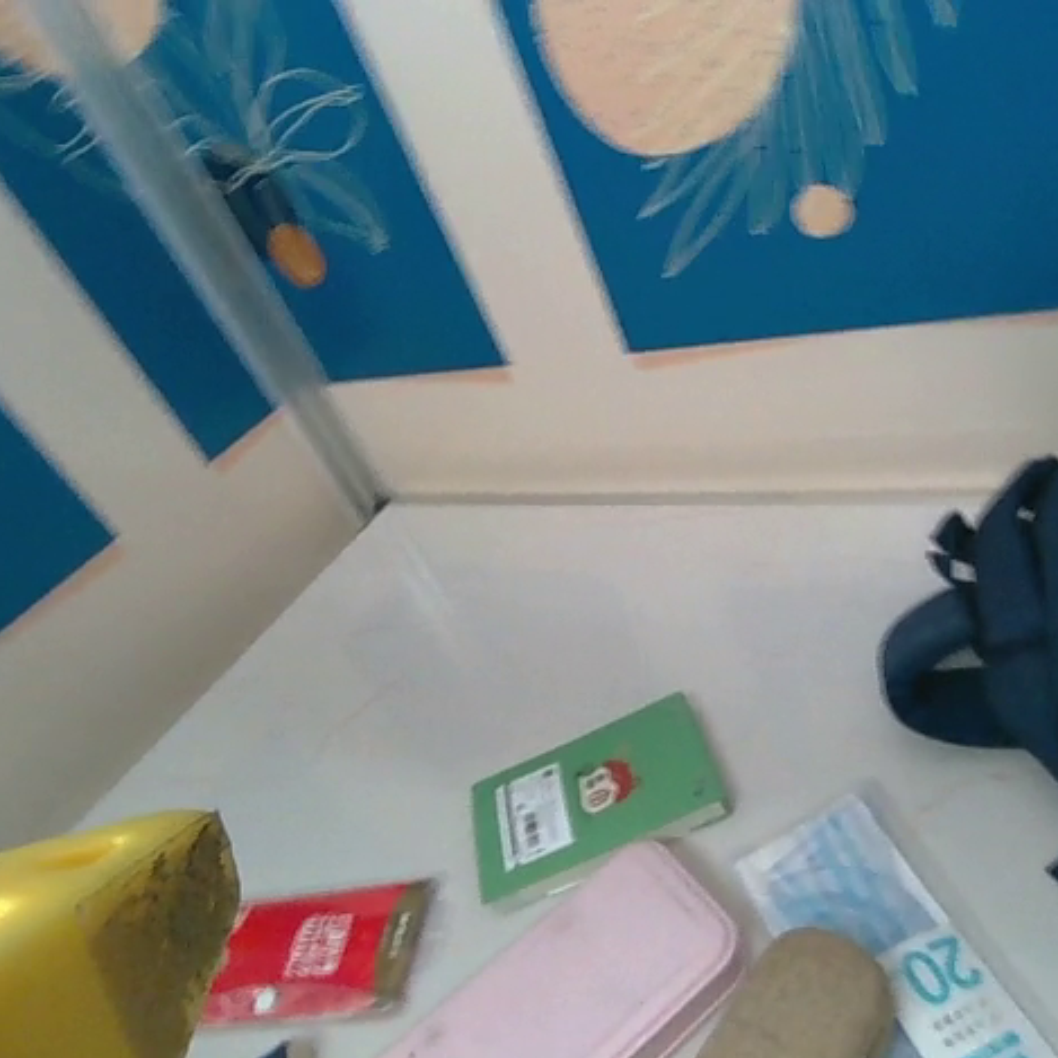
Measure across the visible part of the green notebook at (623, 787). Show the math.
Physical size ≈ 14.9 cm
Opposite edges: (477, 852), (710, 750)
Apparent size = √((710 − 477)² + (852 − 750)²) = 254 px
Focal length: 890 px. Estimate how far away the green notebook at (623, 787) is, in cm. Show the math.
Distance from the camera = focal length × physical size ÷ apparent size = 890 × 14.9 ÷ 254 = 52.2 cm
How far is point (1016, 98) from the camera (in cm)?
49.1
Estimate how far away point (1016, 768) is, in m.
0.459
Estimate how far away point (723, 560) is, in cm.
68.2
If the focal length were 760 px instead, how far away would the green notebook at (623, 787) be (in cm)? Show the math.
Distance from the camera = focal length × physical size ÷ apparent size = 760 × 14.9 ÷ 254 = 44.6 cm
